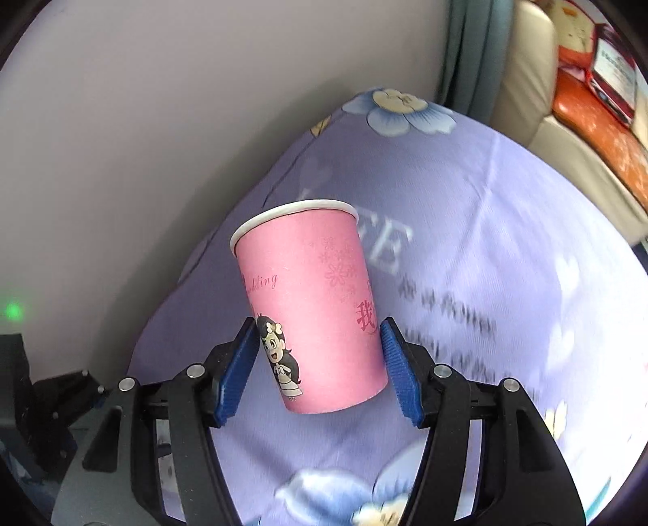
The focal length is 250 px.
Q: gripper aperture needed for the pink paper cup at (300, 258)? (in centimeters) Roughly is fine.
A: ~5 cm
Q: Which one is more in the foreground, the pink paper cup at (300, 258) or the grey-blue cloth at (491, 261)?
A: the pink paper cup
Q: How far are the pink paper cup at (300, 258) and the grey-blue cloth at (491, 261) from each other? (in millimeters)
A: ~154 mm
